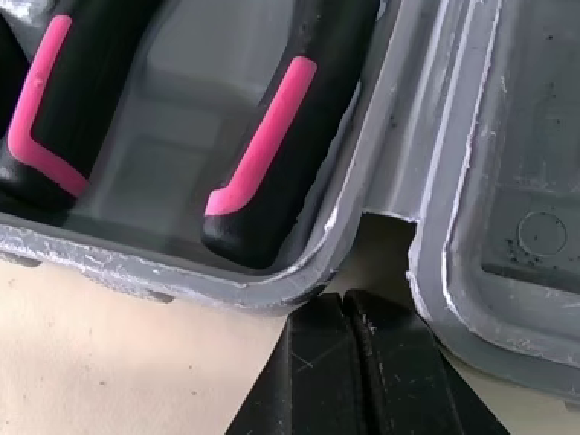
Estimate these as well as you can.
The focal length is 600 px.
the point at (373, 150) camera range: 3 inches.
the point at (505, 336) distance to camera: 3 inches.
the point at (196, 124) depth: 4 inches.
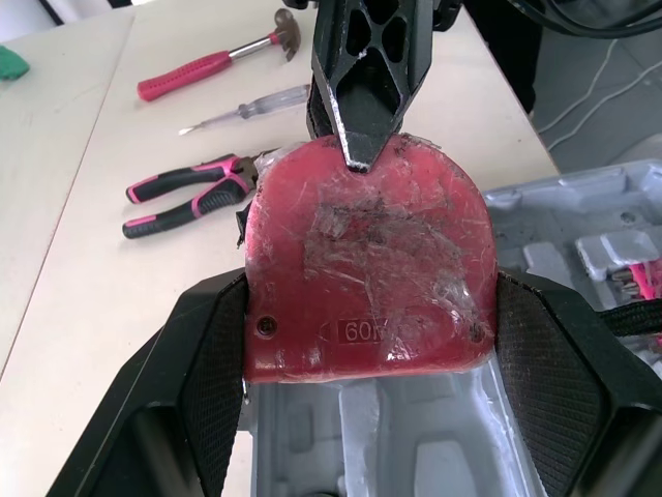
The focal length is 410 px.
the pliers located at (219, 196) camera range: 12 inches.
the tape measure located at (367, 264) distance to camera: 4 inches.
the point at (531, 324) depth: 3 inches.
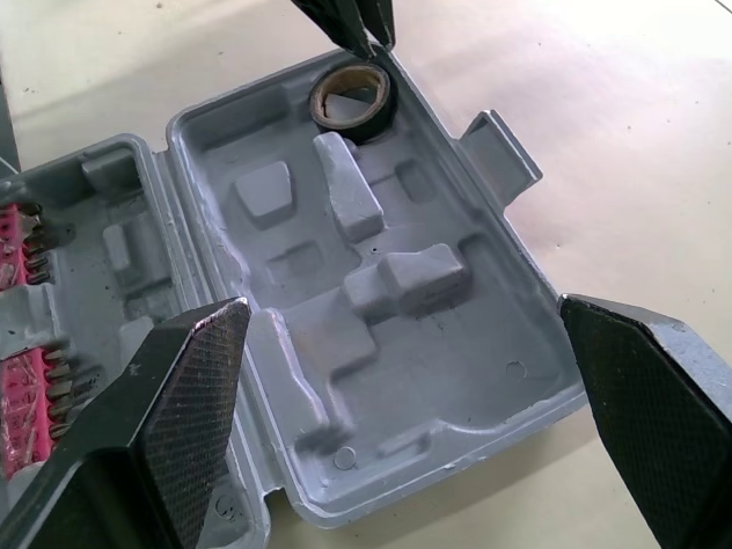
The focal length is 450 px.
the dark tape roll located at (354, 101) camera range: 9 inches.
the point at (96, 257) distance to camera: 8 inches.
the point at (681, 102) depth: 9 inches.
